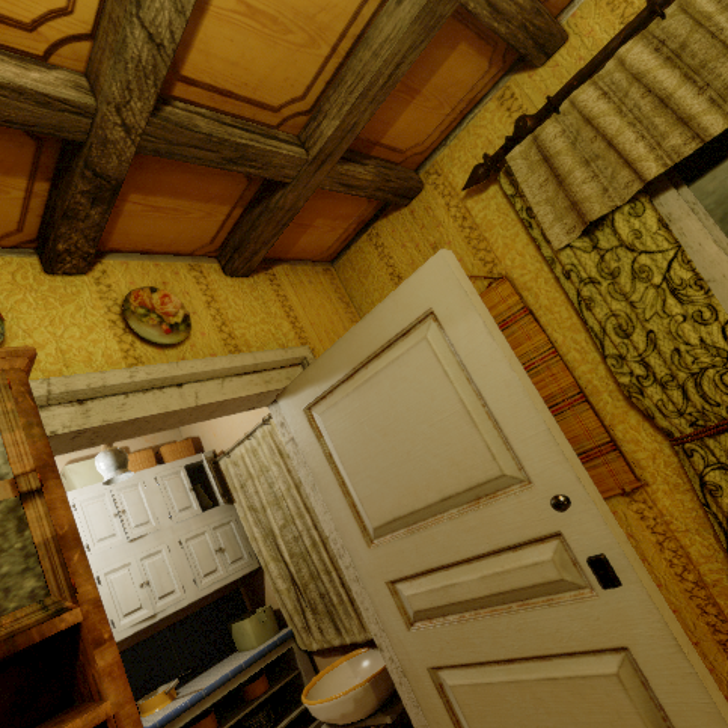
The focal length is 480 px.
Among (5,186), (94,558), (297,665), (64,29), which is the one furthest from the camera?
(297,665)

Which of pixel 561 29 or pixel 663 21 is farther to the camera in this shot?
pixel 561 29

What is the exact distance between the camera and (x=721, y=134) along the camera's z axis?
200 cm

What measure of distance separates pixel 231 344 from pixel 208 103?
100 centimetres

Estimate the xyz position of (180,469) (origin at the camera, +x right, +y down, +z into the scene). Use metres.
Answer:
(-1.60, 0.92, 4.01)

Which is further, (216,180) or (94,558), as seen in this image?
(94,558)

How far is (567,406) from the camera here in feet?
7.63

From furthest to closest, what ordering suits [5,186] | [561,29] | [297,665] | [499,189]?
[297,665]
[499,189]
[561,29]
[5,186]

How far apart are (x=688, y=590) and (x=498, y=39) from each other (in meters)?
2.46

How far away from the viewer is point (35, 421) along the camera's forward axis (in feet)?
3.67

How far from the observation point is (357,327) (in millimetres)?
1980

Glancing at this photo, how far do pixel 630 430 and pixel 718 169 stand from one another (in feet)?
3.50

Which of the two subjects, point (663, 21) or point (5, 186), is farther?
point (663, 21)

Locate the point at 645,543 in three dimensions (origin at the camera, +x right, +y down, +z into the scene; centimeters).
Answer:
(123, 80, 221)

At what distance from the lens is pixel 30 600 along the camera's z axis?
0.94 meters

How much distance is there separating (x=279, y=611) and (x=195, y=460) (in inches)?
59.0

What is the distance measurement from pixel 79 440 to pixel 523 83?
2.43 meters

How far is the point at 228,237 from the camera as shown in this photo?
2408 mm

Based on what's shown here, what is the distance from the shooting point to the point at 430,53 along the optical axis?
2022mm

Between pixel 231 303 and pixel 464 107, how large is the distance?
1.48 meters

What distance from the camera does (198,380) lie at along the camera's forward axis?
1997mm

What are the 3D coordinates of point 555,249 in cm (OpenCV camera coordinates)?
(80, -48, 214)

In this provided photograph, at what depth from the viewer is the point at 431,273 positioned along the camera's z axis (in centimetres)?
174
